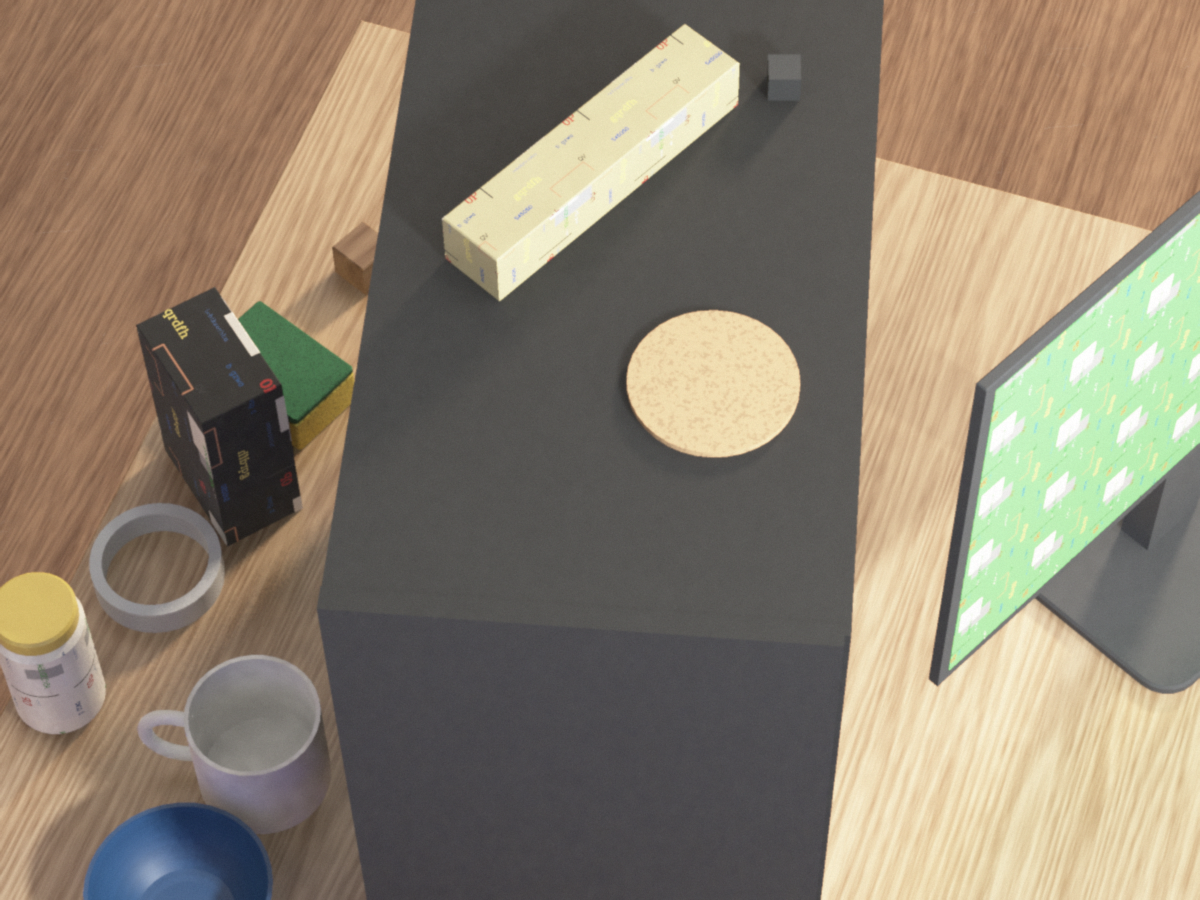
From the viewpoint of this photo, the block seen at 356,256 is 2.3 m away.
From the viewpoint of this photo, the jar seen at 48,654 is 2.1 m away.
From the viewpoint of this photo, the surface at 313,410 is 2.2 m away.
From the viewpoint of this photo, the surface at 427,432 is 1.7 m away.
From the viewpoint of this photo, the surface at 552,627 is 1.6 m away.
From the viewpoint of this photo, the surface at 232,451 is 2.1 m away.
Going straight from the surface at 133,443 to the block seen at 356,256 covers 1.0 m.
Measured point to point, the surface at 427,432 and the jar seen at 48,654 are 0.5 m apart.
